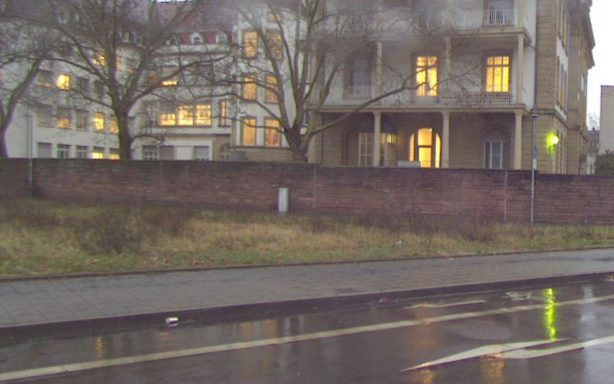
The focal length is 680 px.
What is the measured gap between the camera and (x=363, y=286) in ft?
34.7

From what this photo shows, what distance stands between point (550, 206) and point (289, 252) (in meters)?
19.2

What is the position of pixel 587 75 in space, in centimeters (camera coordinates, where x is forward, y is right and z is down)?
(6195, 2665, -1080)

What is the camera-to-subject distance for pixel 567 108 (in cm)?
4808

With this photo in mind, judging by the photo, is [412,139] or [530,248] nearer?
[530,248]

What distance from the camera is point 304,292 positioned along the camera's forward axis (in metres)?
9.94

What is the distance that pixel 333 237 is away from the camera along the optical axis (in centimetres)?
1592

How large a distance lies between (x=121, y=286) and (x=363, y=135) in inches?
1363

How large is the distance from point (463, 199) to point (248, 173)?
36.1ft

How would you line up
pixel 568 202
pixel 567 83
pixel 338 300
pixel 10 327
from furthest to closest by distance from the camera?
pixel 567 83 > pixel 568 202 > pixel 338 300 > pixel 10 327

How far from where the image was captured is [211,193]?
119ft

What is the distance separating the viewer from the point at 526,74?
1625 inches

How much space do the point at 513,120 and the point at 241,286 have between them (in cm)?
3471

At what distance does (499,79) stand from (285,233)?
34509 mm

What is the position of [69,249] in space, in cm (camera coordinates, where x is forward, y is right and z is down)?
(1266, -395, 95)

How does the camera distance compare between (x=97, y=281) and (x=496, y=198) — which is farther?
(x=496, y=198)

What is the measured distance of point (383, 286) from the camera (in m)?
10.6

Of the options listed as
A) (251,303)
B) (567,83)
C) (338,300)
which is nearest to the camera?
(251,303)

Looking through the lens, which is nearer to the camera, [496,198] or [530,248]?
[530,248]

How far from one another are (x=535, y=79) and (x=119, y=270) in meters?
35.1

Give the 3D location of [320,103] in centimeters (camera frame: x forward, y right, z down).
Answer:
(4402, 97, -537)

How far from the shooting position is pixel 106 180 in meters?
40.0

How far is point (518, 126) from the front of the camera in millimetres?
38662
